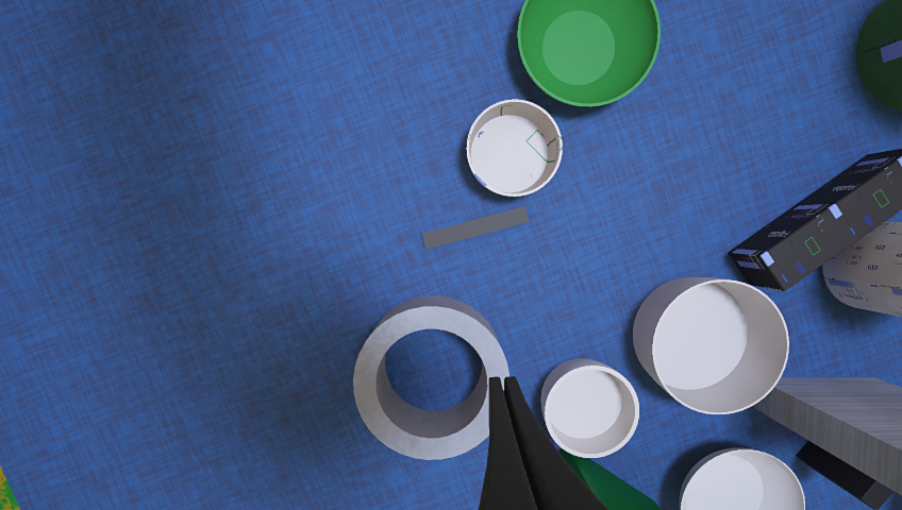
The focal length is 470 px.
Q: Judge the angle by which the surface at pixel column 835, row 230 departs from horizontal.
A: 0°
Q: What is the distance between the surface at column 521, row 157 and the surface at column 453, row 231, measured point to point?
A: 3.0 in
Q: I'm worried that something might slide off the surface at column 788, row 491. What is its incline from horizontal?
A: 60°
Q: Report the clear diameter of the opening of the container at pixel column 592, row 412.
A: 2.5 in
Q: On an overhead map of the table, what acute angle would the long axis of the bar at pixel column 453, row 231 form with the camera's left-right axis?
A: 15°
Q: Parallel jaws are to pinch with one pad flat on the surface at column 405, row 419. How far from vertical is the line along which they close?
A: 90°
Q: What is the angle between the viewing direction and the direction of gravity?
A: 4°
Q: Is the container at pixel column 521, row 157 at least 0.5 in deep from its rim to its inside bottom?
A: yes
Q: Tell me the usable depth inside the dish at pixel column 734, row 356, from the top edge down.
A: 1.5 in
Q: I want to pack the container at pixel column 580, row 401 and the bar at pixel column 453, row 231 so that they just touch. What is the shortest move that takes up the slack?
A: 4.4 in
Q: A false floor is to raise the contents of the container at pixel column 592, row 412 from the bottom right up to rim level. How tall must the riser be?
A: 0.8 in
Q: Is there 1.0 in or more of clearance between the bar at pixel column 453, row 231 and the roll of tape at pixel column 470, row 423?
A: yes
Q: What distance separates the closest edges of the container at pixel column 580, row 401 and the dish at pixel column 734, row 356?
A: 0.7 in
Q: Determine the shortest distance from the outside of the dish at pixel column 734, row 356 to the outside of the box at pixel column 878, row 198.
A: 0.5 in
